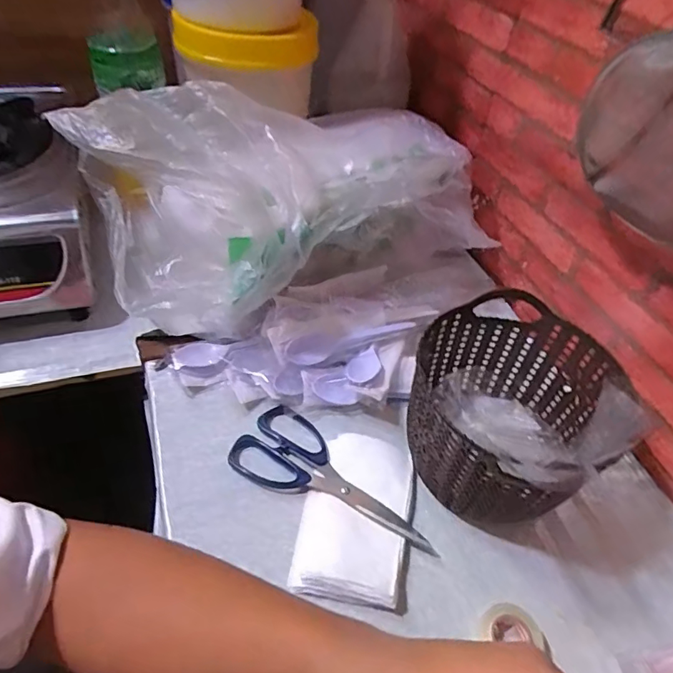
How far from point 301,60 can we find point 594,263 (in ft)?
1.169

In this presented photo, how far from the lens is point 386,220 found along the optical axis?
50.9 centimetres

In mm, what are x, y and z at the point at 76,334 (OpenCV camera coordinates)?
(-256, -2, 492)

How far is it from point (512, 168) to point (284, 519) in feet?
1.428

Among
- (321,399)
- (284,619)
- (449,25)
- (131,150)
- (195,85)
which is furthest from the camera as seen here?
(449,25)

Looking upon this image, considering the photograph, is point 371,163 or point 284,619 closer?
point 284,619

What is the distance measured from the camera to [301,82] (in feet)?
1.799

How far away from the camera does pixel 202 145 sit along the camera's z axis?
39.8 centimetres

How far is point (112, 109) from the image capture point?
372 millimetres

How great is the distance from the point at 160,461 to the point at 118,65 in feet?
1.222

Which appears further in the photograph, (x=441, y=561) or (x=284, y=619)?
(x=441, y=561)

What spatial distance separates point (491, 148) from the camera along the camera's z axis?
576mm

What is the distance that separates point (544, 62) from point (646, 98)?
0.195m

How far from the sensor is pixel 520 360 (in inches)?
18.40

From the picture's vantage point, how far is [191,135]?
1.354ft

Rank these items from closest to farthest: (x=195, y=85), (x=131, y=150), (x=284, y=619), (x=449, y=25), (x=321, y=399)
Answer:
(x=284, y=619), (x=131, y=150), (x=195, y=85), (x=321, y=399), (x=449, y=25)

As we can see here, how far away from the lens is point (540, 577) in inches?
15.47

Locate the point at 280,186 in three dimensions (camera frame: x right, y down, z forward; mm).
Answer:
(-49, -131, 435)

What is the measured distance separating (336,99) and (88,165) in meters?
0.357

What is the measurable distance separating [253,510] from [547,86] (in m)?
0.475

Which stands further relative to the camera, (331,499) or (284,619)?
(331,499)

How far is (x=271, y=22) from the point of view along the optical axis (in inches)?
21.28

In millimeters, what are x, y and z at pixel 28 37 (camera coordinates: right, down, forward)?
(-343, -333, 556)
